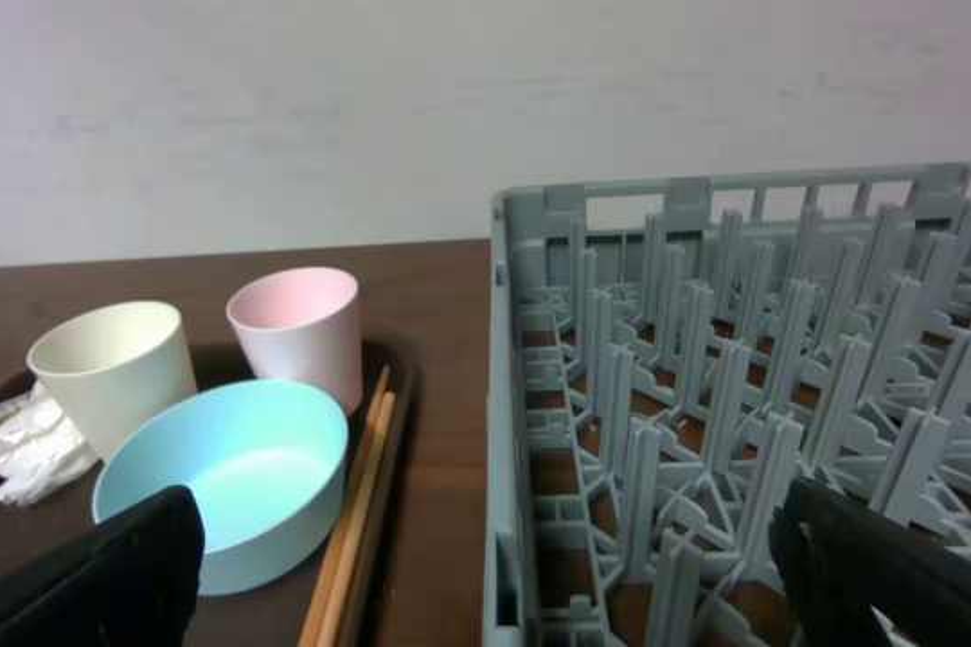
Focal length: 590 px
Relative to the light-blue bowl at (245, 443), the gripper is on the right.
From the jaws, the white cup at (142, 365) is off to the left as seen in the photo.
